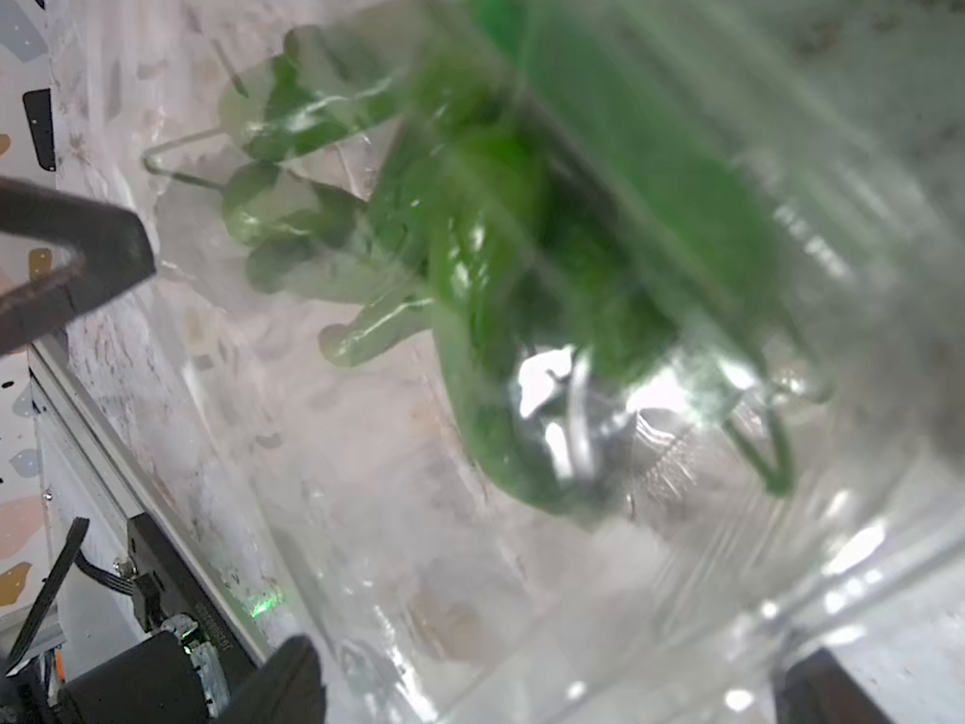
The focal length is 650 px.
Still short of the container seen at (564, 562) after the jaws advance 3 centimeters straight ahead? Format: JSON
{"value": true}

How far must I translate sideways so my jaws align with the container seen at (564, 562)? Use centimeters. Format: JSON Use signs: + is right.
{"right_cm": 0.3}

